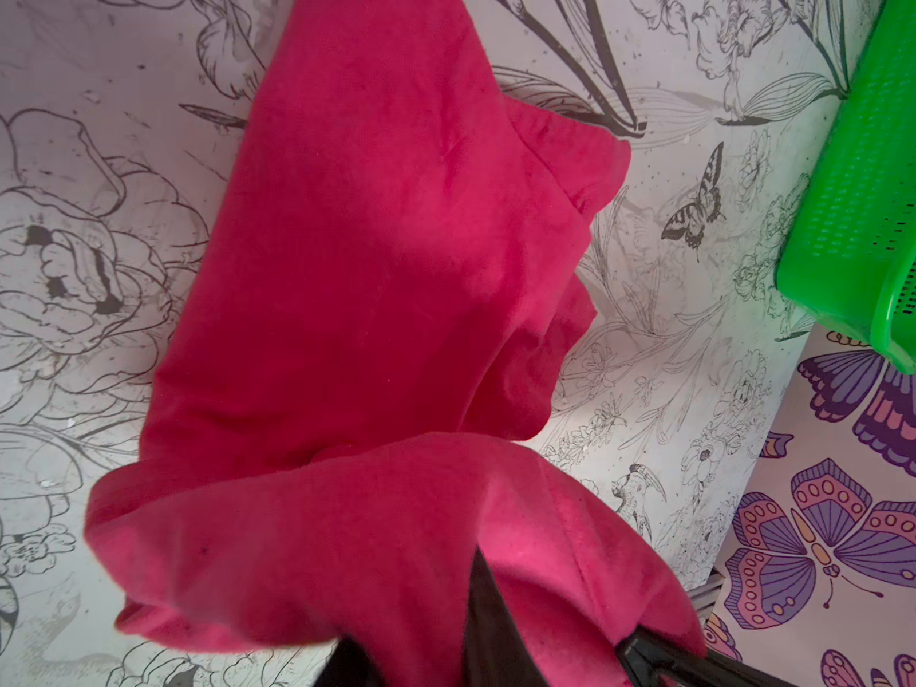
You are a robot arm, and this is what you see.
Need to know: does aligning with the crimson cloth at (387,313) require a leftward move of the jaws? yep
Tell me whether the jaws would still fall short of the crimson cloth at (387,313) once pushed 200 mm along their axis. nope
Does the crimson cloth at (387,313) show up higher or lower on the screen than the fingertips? higher
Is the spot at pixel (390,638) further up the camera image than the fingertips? nope
